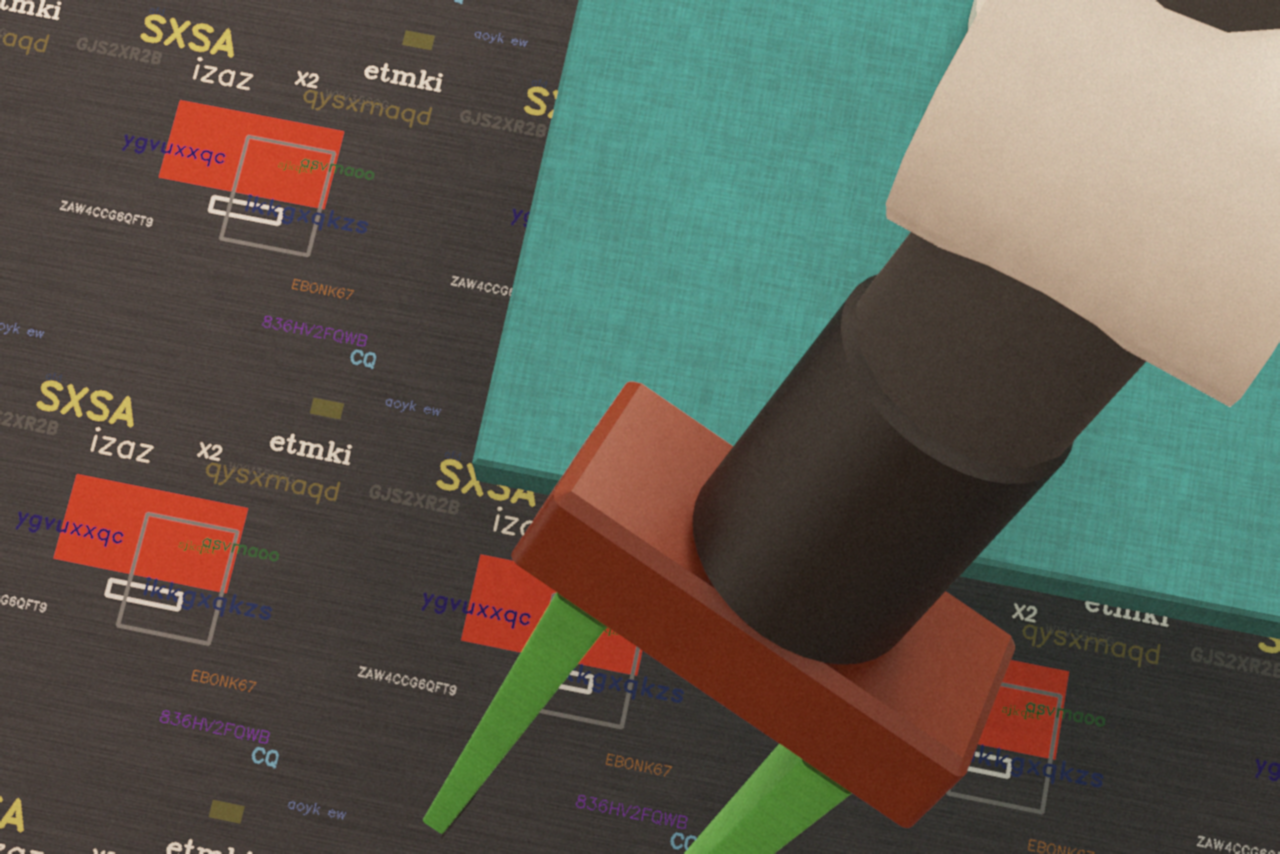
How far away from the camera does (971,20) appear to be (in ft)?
3.24

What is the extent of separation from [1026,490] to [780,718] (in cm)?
9.3

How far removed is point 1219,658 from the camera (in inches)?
72.07

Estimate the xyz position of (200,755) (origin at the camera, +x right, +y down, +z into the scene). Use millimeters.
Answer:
(-319, 238, 1809)

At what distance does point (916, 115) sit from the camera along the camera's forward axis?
3.256 feet

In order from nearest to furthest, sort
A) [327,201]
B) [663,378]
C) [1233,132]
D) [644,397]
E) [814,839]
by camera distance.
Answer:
[1233,132]
[644,397]
[663,378]
[814,839]
[327,201]

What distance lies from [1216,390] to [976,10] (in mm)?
498

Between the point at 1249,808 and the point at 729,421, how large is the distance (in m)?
0.98

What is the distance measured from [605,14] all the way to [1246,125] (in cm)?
56.1

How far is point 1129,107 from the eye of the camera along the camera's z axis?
1.547 ft

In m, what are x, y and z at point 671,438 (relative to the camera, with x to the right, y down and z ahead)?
(0.008, 0.003, 0.614)

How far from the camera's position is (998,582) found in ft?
3.17

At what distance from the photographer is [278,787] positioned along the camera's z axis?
1.80m

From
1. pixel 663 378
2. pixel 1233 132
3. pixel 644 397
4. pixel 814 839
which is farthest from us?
pixel 814 839

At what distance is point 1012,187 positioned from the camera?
0.48 meters

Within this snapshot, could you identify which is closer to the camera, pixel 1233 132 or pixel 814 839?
pixel 1233 132

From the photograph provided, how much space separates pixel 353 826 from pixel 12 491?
0.36m

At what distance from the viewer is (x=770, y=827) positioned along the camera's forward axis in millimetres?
639

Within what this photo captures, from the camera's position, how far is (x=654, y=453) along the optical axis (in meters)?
0.61

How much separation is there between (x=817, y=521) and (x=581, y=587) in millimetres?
71

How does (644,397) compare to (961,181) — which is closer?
(961,181)

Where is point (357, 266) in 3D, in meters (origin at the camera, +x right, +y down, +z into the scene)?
(-0.217, -0.123, 1.914)
